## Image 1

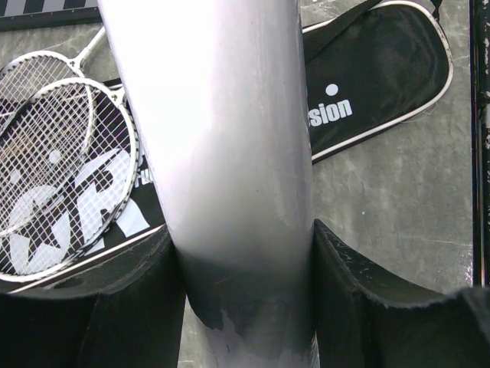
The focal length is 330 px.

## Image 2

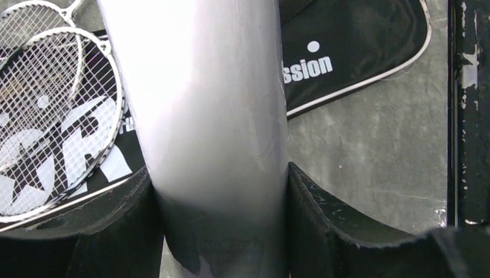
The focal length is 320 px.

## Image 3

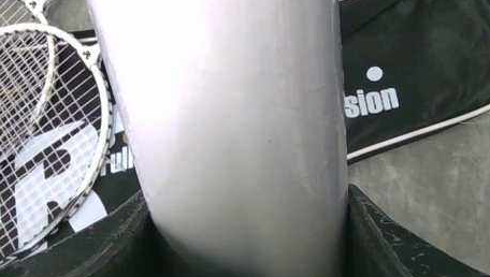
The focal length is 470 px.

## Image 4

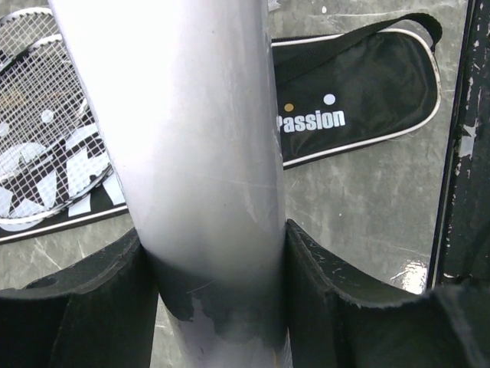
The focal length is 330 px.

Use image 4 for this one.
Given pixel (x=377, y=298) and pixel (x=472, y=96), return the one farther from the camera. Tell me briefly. pixel (x=472, y=96)
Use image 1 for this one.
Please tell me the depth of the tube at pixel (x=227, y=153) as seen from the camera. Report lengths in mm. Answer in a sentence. That's 91 mm.
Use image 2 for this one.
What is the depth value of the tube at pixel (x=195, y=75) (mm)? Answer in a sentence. It's roughly 88 mm from the lens.
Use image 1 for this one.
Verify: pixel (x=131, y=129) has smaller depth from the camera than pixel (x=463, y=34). No
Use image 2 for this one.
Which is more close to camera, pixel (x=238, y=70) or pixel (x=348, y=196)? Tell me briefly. pixel (x=238, y=70)
